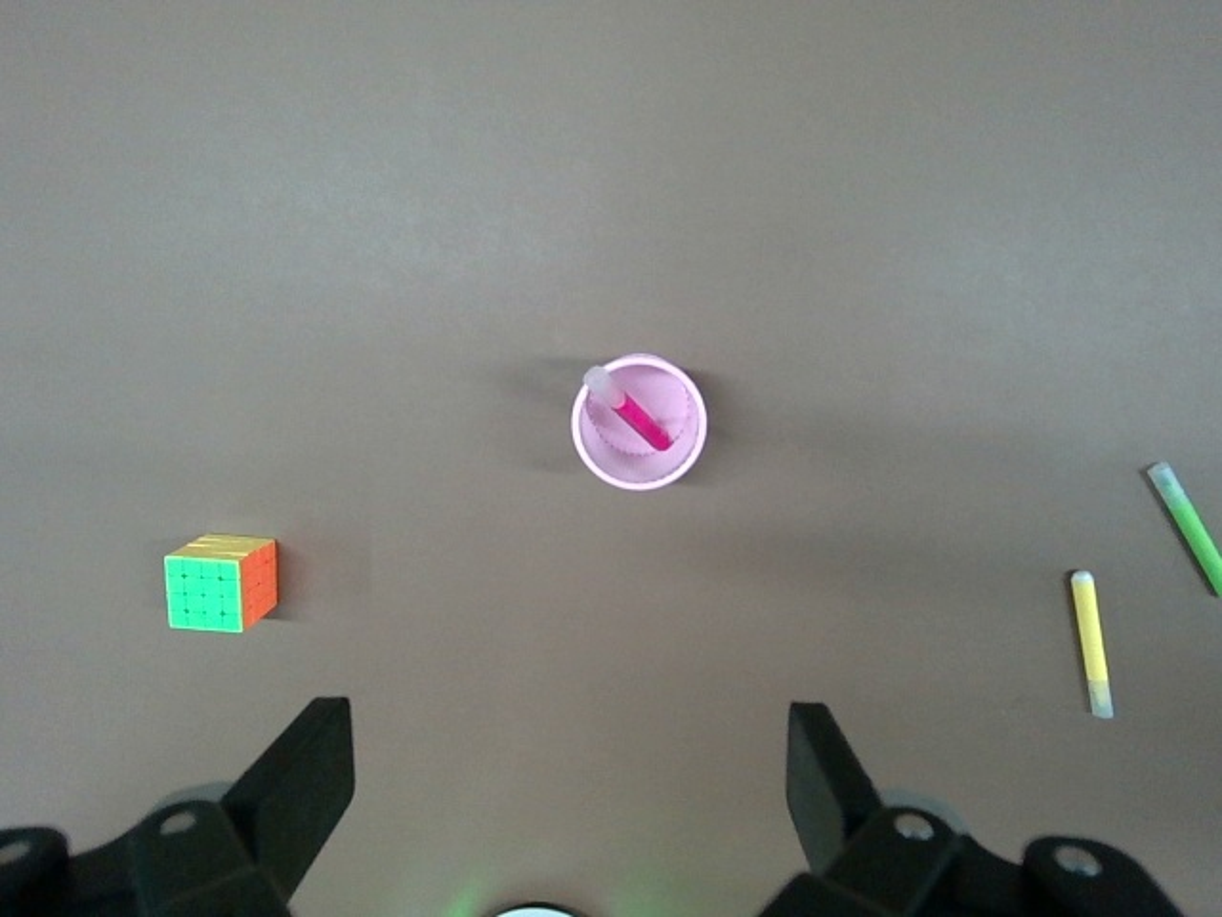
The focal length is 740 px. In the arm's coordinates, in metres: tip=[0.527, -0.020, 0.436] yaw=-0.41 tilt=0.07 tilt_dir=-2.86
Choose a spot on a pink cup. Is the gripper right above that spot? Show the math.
Pink cup: pixel (617, 444)
Spot straight below the gripper: (627, 491)
Error right in the picture: about -0.010 m
Error up in the picture: about 0.024 m
Picture right, in the arm's axes = (cos(yaw), sin(yaw)) = (cos(-0.41), sin(-0.41)) = (0.917, -0.399)
Picture up, in the arm's axes = (-sin(yaw), cos(yaw)) = (0.399, 0.917)
Move = error right * picture right + error up * picture up = -0.010 * (0.917, -0.399) + 0.024 * (0.399, 0.917) = (0.000, 0.026) m
Target = tip + move = (0.527, -0.020) + (0.000, 0.026) = (0.527, 0.006) m
Distance to move = sqrt(0.000^2 + 0.026^2) = 0.026 m
Lined up (within 0.02 m)? 0.026 >= 0.02, so no
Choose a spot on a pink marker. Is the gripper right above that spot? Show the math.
Pink marker: pixel (600, 383)
Spot straight below the gripper: (627, 491)
Error right in the picture: about -0.016 m
Error up in the picture: about 0.075 m
Picture right, in the arm's axes = (cos(yaw), sin(yaw)) = (cos(-0.41), sin(-0.41)) = (0.917, -0.399)
Picture up, in the arm's axes = (-sin(yaw), cos(yaw)) = (0.399, 0.917)
Move = error right * picture right + error up * picture up = -0.016 * (0.917, -0.399) + 0.075 * (0.399, 0.917) = (0.015, 0.075) m
Target = tip + move = (0.527, -0.020) + (0.015, 0.075) = (0.542, 0.055) m
Distance to move = sqrt(0.015^2 + 0.075^2) = 0.076 m
Lined up (within 0.02 m)? 0.076 >= 0.02, so no
